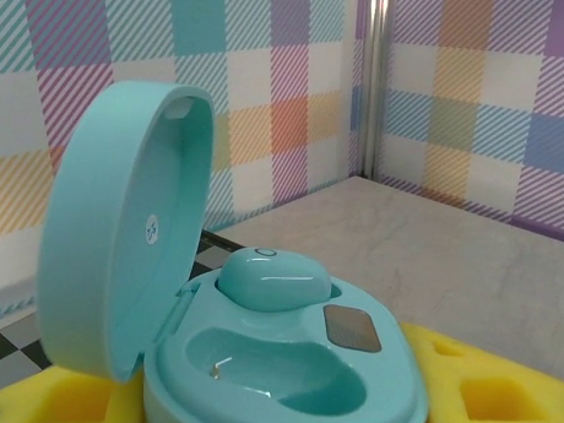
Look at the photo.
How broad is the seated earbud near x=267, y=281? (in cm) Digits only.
1

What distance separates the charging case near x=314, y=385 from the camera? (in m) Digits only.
0.07

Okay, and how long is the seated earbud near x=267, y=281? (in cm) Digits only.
2

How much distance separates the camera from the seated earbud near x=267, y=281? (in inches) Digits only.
3

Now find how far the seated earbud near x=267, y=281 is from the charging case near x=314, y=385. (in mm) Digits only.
19

